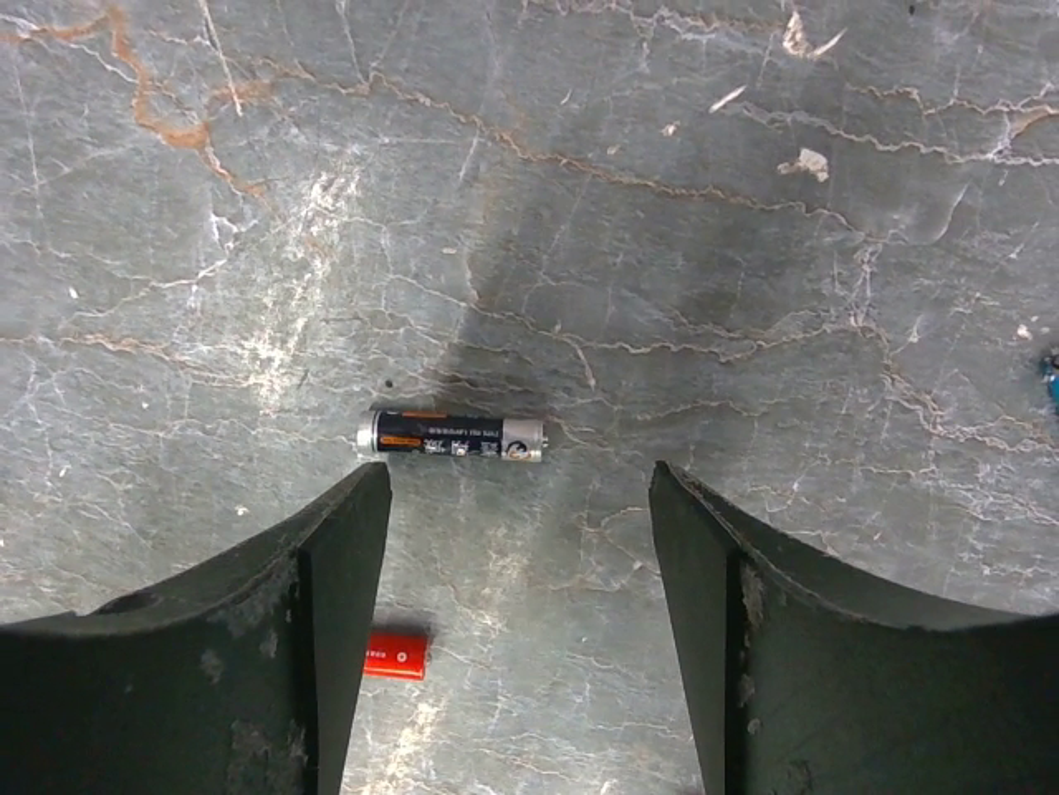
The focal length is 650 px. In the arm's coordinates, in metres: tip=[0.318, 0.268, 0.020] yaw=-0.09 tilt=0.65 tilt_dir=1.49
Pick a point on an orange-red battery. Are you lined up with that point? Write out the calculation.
Orange-red battery: pixel (394, 655)
Where the gripper would land if lowered vertically: (517, 466)
Offset right in the picture ≈ -0.031 m
Offset up in the picture ≈ -0.047 m
Picture right, in the arm's axes = (cos(yaw), sin(yaw)) = (cos(-0.09), sin(-0.09)) = (0.996, -0.090)
Picture up, in the arm's axes = (-sin(yaw), cos(yaw)) = (0.090, 0.996)
Move = offset right × picture right + offset up × picture up = -0.031 × (0.996, -0.090) + (-0.047) × (0.090, 0.996) = (-0.035, -0.044) m
Target = tip + move = (0.318, 0.268) + (-0.035, -0.044) = (0.283, 0.224) m
Length of the move = √((-0.035)² + (-0.044)²) = 0.056 m
Lined up (within 0.02 m)? 0.056 ≥ 0.02, so no
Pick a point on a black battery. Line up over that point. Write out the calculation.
Black battery: pixel (388, 431)
Where the gripper would land if lowered vertically: (517, 466)
Offset right in the picture ≈ -0.029 m
Offset up in the picture ≈ 0.011 m
Picture right, in the arm's axes = (cos(yaw), sin(yaw)) = (cos(-0.09), sin(-0.09)) = (0.996, -0.090)
Picture up, in the arm's axes = (-sin(yaw), cos(yaw)) = (0.090, 0.996)
Move = offset right × picture right + offset up × picture up = -0.029 × (0.996, -0.090) + 0.011 × (0.090, 0.996) = (-0.028, 0.014) m
Target = tip + move = (0.318, 0.268) + (-0.028, 0.014) = (0.290, 0.282) m
Length of the move = √((-0.028)² + 0.014²) = 0.031 m
Lined up before moving (within 0.02 m)? 0.031 ≥ 0.02, so no
